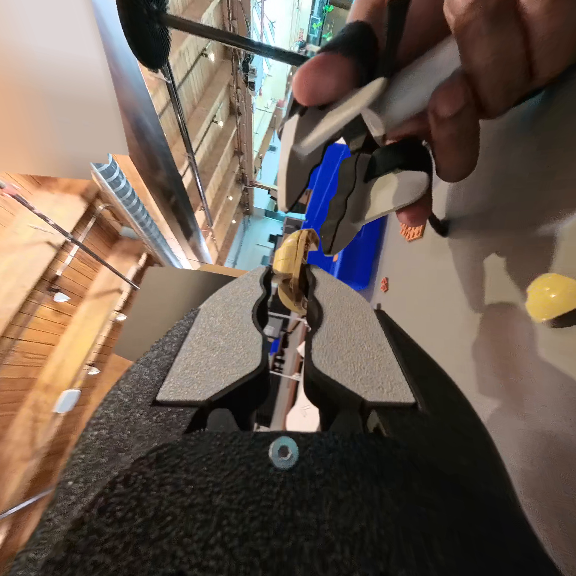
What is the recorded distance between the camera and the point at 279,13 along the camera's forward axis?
15.752 ft

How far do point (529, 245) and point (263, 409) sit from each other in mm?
2780

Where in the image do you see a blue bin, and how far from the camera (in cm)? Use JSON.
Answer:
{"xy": [359, 261], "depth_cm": 32.2}

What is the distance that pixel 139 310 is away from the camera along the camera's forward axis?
735 mm

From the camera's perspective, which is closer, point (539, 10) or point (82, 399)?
point (539, 10)

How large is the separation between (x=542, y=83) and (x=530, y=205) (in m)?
0.058

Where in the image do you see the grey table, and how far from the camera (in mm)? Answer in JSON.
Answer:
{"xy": [498, 358], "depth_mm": 123}

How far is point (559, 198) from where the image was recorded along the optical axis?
0.115m

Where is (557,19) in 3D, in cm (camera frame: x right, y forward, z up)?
(10.9, 9.8, 10.9)

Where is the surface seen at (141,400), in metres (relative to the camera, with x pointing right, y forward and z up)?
(-0.038, 0.062, -0.029)

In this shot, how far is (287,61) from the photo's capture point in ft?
3.873

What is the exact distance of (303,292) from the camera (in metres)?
0.125

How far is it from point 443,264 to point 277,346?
4145 millimetres

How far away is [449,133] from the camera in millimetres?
129

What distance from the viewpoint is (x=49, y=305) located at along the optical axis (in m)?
2.753

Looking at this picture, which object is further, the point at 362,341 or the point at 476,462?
the point at 362,341

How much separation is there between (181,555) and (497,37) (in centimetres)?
19.7

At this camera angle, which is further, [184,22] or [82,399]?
[82,399]

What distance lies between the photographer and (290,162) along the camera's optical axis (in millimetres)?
127
